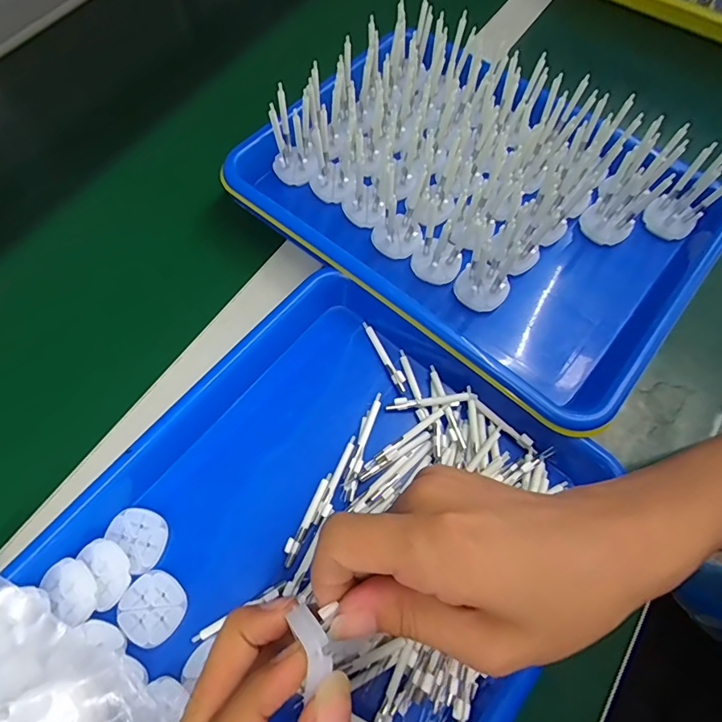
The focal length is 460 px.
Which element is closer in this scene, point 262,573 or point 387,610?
point 387,610

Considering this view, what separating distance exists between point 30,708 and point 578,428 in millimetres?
311

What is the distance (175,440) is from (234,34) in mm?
721

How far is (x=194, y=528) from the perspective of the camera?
284mm

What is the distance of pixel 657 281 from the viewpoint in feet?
1.160

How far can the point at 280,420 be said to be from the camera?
1.046 ft

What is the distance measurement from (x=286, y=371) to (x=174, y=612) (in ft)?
0.535

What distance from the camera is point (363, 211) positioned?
36.0 centimetres

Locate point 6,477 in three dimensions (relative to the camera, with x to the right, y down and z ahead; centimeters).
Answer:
(-48.7, 15.8, 60.4)

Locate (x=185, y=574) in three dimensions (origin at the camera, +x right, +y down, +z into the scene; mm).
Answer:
(-106, 128, 271)

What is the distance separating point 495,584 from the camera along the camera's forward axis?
0.520 ft

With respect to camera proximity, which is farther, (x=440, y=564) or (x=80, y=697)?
(x=80, y=697)

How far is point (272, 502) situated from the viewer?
30.0cm

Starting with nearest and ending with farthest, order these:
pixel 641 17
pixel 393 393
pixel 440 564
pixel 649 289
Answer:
pixel 440 564 → pixel 393 393 → pixel 649 289 → pixel 641 17

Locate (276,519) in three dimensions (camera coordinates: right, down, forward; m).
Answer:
(-0.056, 0.102, 0.295)

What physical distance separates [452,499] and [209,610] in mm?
174

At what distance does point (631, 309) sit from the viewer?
34.5 cm

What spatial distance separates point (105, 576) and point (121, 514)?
35mm

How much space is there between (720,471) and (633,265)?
170 millimetres

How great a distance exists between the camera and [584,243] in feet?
1.214

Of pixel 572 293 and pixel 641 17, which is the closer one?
pixel 572 293

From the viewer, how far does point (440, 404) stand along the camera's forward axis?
0.310m

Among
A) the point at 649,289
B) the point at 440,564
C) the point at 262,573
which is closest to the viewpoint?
the point at 440,564
